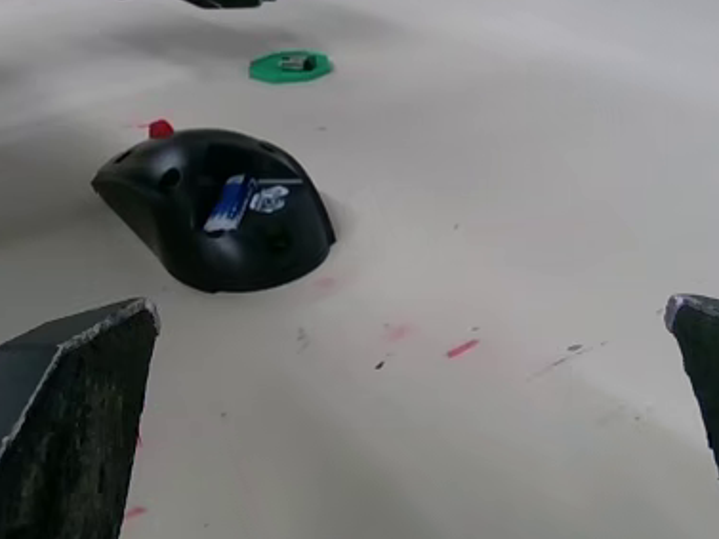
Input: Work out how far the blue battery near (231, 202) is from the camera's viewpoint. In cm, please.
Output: 24.7 cm.
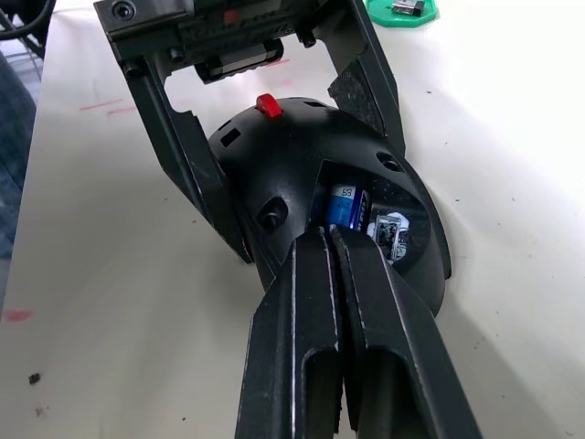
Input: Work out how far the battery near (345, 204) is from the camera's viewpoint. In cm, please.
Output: 10.5 cm.
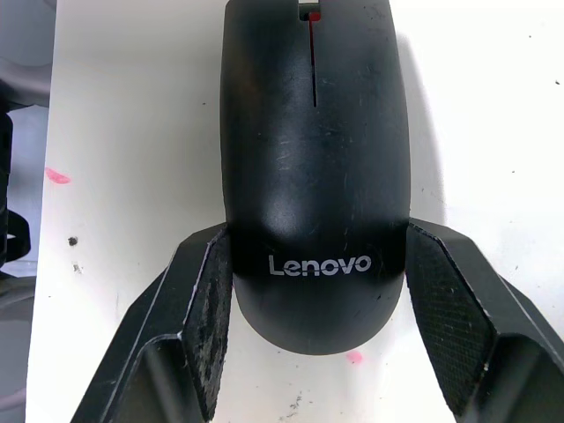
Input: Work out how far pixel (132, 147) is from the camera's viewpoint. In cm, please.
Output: 12.7 cm.
